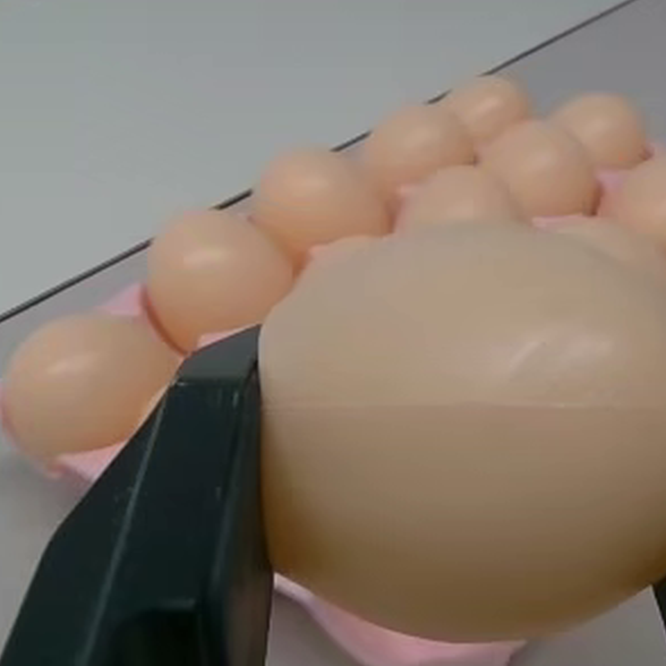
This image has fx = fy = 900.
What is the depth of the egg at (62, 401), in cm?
20.3
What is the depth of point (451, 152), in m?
0.291
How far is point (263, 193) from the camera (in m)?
0.265
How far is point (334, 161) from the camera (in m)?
0.270
